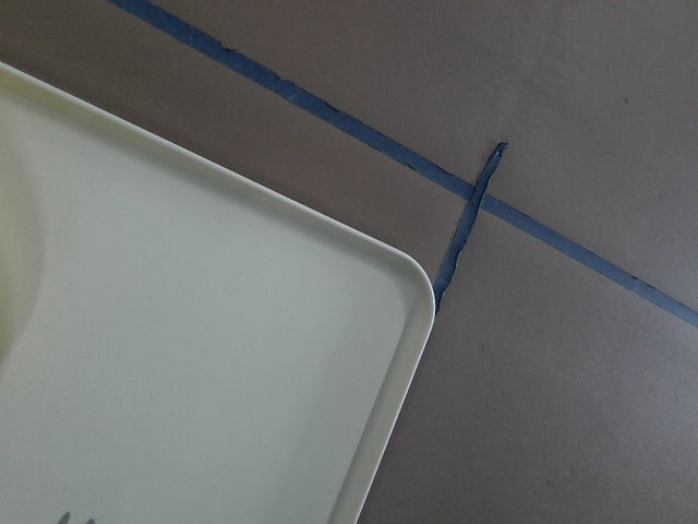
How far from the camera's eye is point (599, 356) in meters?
0.35

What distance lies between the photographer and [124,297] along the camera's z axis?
24.8cm

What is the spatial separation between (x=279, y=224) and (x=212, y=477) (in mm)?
137

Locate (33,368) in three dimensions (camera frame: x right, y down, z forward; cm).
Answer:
(-14.8, 4.8, 23.7)

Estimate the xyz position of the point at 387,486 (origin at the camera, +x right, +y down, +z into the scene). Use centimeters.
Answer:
(2.2, 13.0, 29.9)

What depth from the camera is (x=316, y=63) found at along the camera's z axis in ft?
0.91

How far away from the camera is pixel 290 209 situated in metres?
0.27

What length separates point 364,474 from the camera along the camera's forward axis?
0.29 metres

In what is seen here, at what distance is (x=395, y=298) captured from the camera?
29.3 cm

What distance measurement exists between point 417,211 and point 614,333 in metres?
0.17

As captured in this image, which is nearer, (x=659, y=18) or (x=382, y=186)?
(x=382, y=186)

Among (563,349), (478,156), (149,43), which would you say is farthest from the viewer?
(563,349)

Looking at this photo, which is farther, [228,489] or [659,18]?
[659,18]

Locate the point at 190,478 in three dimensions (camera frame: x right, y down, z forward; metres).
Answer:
(-0.082, 0.110, 0.261)

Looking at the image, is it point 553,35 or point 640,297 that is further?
point 640,297

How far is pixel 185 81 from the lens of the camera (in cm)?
25.5

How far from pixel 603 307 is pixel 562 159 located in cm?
10.4

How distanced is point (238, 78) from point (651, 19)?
29.1 centimetres

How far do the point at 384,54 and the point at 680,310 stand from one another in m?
0.28

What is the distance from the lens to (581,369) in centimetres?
34.2

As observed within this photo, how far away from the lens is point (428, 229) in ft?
0.99

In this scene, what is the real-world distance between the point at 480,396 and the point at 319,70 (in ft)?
0.71

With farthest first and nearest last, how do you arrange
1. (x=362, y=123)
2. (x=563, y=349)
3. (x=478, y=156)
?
1. (x=563, y=349)
2. (x=478, y=156)
3. (x=362, y=123)
